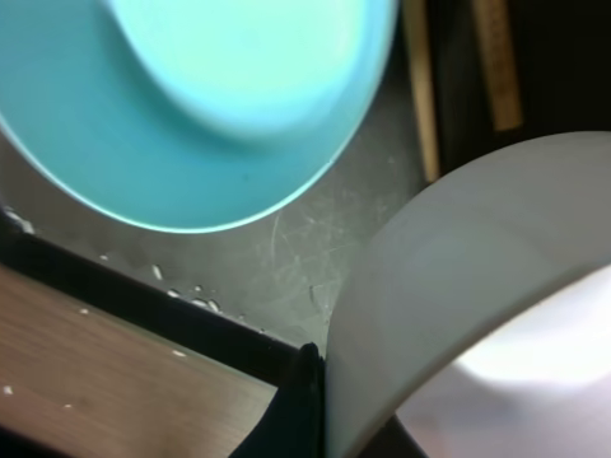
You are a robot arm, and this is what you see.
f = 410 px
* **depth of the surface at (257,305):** 18.1 centimeters.
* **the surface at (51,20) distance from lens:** 13.1 centimeters.
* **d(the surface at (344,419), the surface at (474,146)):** 10.4 centimeters.
